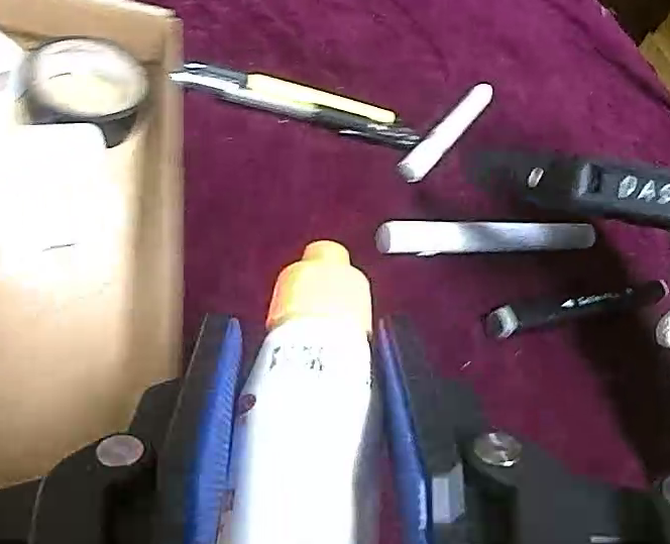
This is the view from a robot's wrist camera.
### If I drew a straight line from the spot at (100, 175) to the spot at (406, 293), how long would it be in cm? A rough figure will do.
14

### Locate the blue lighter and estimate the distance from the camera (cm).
not in this picture

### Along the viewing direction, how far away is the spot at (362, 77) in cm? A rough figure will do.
36

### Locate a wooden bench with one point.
not in frame

